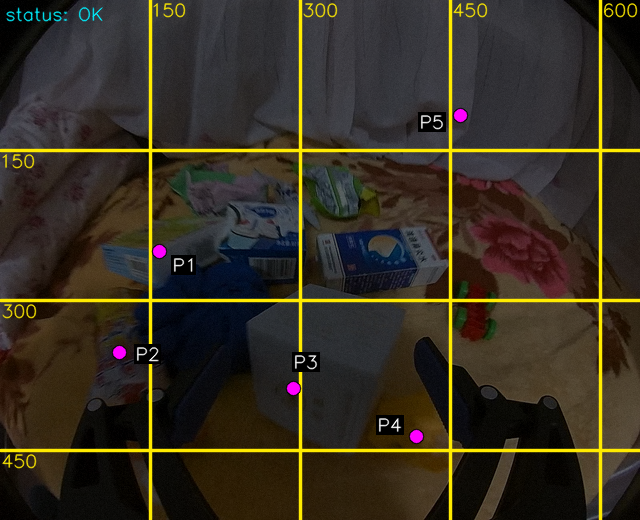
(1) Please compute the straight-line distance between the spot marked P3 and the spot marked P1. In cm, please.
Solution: 12.0 cm.
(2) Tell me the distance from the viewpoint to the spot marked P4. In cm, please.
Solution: 9.9 cm.
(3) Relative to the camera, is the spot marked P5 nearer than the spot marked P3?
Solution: Nope.
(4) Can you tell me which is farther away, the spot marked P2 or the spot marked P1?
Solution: The spot marked P1.
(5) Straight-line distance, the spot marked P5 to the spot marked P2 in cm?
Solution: 54.6 cm.
